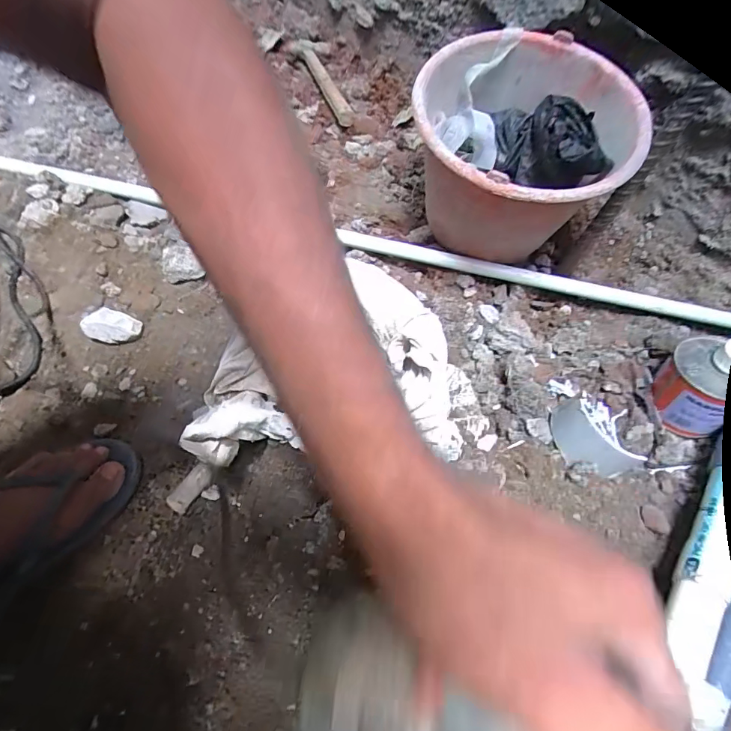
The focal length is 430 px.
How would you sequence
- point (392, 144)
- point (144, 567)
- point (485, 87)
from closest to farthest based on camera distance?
1. point (144, 567)
2. point (485, 87)
3. point (392, 144)

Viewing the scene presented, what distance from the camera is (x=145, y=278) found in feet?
2.121

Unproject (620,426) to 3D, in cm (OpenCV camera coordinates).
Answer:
(33.9, 8.1, 57.4)

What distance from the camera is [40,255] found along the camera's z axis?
0.639 m

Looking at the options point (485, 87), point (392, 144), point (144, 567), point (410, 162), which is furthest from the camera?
point (392, 144)

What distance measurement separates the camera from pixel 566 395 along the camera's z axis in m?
0.576

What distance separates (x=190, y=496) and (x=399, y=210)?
1.822 ft

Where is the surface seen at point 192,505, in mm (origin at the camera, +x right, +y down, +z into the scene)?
(-194, 157, 483)

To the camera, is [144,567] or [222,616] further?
[144,567]

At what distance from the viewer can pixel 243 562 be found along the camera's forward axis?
446 mm

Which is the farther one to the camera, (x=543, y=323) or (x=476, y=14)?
(x=476, y=14)

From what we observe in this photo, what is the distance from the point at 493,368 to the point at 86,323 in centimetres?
56.4

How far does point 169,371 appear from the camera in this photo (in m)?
0.587

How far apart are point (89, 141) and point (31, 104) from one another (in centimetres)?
18.4

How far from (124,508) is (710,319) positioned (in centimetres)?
85.1

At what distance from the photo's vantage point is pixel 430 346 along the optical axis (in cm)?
47.7

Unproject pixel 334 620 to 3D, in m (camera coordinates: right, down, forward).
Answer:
(-0.013, 0.107, 0.181)

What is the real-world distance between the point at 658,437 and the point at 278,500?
50.2 cm

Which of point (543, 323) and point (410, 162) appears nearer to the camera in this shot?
point (543, 323)

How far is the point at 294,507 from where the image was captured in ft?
1.533

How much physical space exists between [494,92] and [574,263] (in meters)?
0.289

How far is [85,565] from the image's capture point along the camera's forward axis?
453mm

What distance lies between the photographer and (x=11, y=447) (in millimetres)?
512
